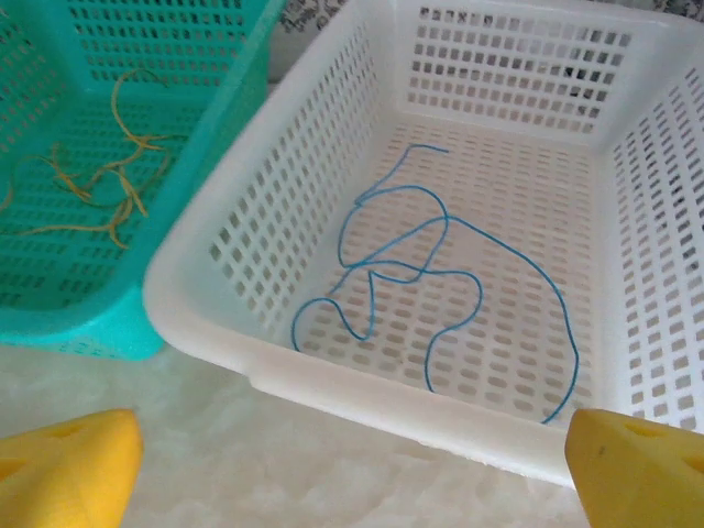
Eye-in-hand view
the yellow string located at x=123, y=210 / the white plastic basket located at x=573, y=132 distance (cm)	38.1
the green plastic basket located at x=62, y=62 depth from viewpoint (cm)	41.1
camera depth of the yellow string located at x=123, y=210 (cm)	33.6
